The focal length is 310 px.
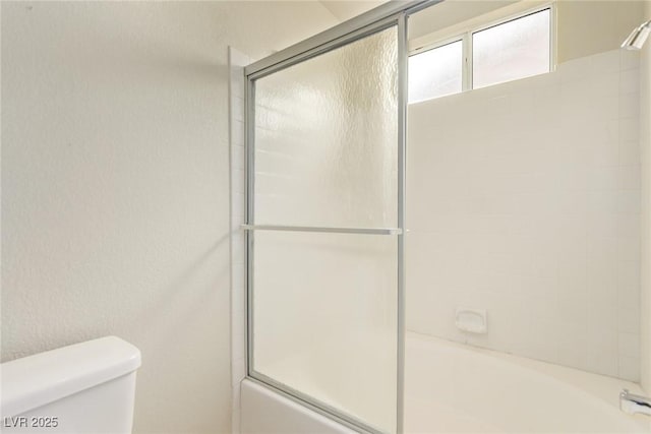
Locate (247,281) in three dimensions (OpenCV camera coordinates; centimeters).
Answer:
(-34, 28, 138)

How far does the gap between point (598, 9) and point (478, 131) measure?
2.50ft

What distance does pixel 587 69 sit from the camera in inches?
62.8

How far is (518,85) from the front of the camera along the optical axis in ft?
5.85

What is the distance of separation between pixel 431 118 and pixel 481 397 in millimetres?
1704

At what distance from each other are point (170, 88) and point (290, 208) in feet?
2.06

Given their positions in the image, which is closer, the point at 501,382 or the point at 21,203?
the point at 21,203

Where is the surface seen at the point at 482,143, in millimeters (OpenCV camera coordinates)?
(951, -443, 1903)

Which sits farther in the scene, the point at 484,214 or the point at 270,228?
the point at 484,214

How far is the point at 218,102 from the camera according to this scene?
1.26m

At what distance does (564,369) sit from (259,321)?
1592mm

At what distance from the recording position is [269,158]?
1.40m

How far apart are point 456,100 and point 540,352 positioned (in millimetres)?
1557

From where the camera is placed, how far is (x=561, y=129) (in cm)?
166

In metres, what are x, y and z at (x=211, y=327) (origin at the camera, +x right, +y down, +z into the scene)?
(-0.46, 0.44, 1.25)

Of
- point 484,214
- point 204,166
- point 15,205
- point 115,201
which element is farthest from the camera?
point 484,214

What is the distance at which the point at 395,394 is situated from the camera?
40.2 inches

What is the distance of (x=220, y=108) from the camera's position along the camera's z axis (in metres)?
1.27

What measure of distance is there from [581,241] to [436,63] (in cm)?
143

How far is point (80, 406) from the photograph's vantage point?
0.71 meters

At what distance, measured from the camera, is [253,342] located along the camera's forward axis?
1390 mm

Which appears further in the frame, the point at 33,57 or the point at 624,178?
the point at 624,178

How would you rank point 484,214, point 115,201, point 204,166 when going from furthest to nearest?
point 484,214
point 204,166
point 115,201
